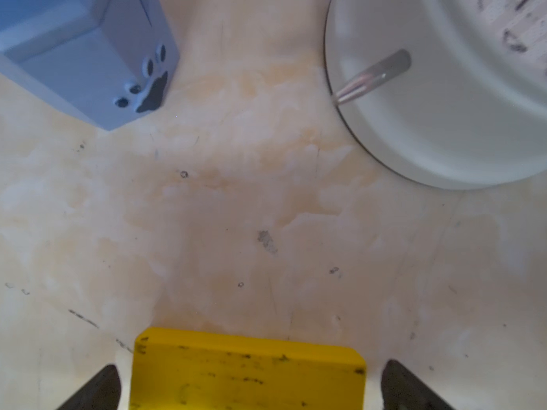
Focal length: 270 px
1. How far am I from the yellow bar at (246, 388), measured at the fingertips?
0.9 cm.
